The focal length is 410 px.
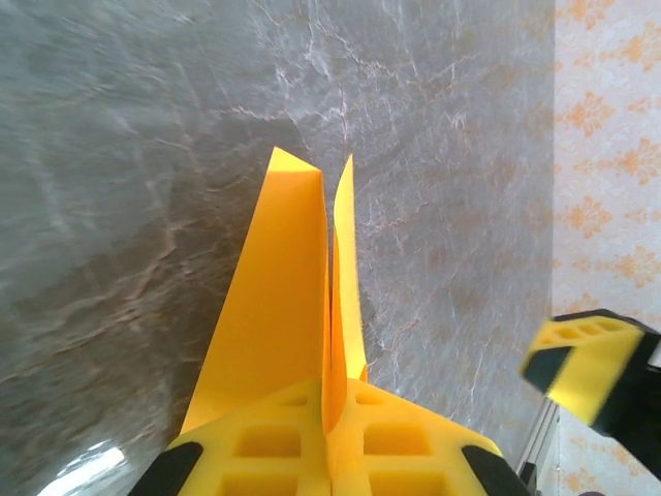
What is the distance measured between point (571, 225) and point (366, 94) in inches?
20.90

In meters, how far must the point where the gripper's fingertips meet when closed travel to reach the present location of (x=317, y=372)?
0.04

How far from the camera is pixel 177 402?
106 mm

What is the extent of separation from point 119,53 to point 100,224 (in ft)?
0.13

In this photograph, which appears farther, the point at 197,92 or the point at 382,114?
the point at 382,114

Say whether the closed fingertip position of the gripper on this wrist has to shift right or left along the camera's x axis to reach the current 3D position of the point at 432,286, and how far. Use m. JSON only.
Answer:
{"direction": "right", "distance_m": 0.060}

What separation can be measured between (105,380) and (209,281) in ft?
0.11

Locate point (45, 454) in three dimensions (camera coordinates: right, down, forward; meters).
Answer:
(-0.057, 0.042, 0.082)

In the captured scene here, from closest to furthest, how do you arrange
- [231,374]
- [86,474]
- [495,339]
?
[86,474], [231,374], [495,339]

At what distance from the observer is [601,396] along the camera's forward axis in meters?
0.21

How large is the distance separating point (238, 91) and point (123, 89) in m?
0.03

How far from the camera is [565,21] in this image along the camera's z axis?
1.835 feet

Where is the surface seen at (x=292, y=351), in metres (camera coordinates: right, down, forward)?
(-0.010, 0.032, 0.125)

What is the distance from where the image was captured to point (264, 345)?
121mm

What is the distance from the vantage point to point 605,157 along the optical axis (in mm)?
549

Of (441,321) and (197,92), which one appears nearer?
(197,92)

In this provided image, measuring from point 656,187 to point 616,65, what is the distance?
169 millimetres

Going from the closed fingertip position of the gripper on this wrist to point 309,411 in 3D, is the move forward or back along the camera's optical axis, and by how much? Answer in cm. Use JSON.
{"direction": "back", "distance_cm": 1.9}

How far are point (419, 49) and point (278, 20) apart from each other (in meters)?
0.11

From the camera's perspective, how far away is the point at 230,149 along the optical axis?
11.6cm

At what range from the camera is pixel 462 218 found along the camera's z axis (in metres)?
0.27

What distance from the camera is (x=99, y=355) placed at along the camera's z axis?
90 millimetres

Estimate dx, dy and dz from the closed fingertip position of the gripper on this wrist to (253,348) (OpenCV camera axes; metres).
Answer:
(-0.022, -0.005, 0.026)

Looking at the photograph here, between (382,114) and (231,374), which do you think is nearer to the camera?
(231,374)

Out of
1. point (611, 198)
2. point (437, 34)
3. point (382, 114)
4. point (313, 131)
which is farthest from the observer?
point (611, 198)

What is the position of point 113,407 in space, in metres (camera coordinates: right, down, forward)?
(-0.049, 0.036, 0.092)

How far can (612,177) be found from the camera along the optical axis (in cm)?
54.6
